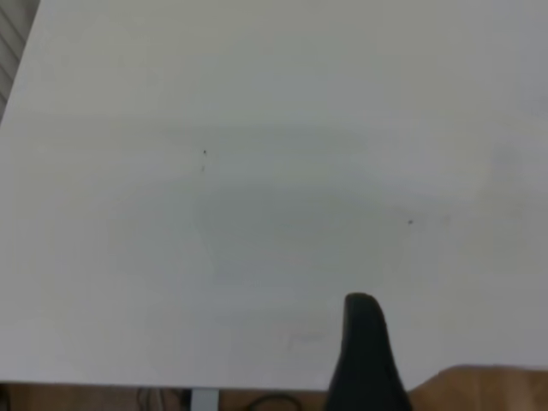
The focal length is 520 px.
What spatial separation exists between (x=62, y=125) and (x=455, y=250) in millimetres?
327

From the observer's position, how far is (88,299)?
0.373 meters

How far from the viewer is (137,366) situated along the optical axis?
35.3 cm

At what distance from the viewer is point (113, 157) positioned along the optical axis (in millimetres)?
423

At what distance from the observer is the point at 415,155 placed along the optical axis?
413 millimetres

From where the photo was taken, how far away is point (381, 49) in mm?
460

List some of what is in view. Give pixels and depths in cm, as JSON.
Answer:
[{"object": "white bench", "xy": [257, 213], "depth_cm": 39.6}]

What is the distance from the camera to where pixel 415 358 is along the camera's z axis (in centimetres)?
34.9

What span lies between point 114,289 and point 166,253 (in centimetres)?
4.4

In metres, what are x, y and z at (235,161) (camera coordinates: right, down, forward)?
(-0.036, -0.040, 0.417)

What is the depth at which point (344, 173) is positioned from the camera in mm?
409

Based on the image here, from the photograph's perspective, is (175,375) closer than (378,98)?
Yes

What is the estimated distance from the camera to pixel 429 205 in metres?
0.394

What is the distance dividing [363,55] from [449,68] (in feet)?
0.239

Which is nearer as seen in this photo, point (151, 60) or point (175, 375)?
point (175, 375)

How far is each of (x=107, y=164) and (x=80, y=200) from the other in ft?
0.117

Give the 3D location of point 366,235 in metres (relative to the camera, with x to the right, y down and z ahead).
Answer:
(0.064, 0.017, 0.386)

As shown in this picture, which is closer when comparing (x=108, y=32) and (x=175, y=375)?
(x=175, y=375)
